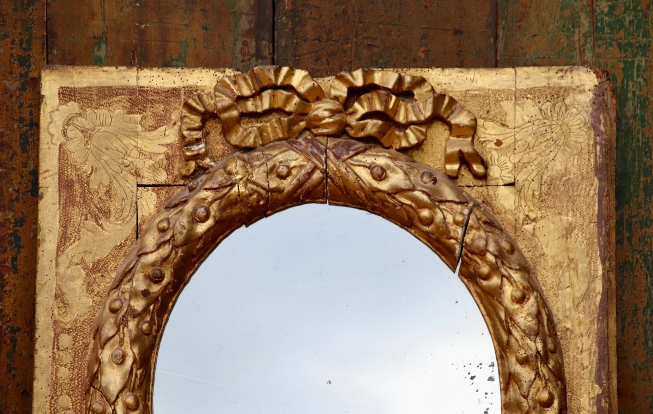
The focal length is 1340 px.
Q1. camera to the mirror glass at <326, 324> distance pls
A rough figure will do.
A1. 100 cm

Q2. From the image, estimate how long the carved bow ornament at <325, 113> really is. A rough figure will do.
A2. 22 cm

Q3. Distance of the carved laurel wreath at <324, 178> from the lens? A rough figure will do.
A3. 101 cm

